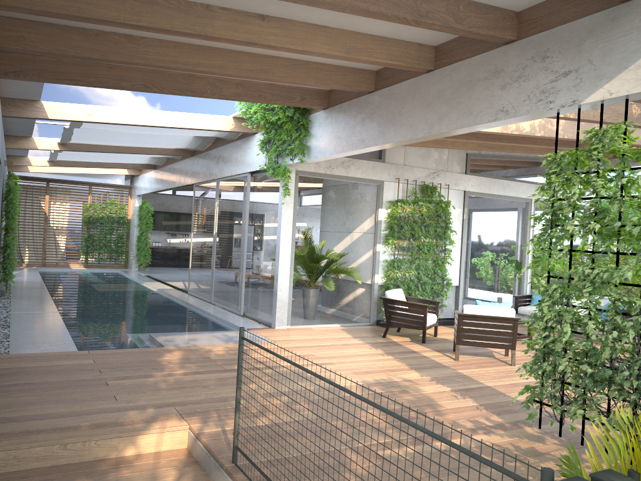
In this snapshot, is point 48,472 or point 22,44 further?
point 22,44

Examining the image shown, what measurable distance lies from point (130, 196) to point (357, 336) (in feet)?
48.3

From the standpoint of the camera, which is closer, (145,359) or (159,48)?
(159,48)

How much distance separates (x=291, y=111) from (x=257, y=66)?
1984mm

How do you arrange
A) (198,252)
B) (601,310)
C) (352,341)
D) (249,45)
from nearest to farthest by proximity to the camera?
1. (601,310)
2. (249,45)
3. (352,341)
4. (198,252)

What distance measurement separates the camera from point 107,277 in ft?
57.4

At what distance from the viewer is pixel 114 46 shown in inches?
215

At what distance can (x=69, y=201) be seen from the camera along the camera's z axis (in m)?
20.4

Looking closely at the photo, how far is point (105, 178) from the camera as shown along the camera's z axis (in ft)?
67.3

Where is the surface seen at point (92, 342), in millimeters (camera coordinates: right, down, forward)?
(-3174, 1415, 7723)

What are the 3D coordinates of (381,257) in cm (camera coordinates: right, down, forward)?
(112, 32, 1021)

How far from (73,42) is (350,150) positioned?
3.52 m

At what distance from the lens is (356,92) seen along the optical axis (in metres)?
7.35

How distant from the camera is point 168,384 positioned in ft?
18.1

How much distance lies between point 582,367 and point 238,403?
2589mm

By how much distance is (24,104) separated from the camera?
27.7ft

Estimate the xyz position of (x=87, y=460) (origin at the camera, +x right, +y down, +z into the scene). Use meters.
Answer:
(-1.69, 1.59, 4.02)

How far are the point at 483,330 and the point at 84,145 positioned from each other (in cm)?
989

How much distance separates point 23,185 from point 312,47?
17371 millimetres

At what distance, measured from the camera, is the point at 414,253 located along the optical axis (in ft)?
33.6

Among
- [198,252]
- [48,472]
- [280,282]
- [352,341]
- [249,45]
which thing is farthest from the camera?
[198,252]

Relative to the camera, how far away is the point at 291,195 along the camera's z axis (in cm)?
925

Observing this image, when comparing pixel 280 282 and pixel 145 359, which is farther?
pixel 280 282
